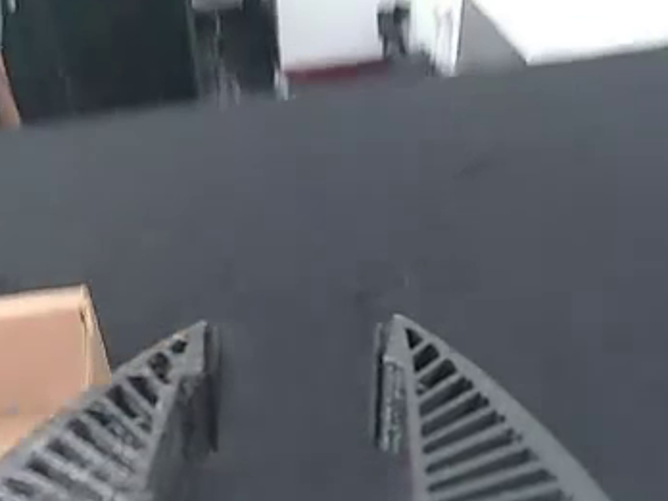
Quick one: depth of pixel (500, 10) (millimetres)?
1270

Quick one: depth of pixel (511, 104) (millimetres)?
467

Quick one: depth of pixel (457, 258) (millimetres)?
377

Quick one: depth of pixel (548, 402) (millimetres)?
317

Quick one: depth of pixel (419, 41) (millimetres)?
1665

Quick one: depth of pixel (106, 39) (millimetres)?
1644

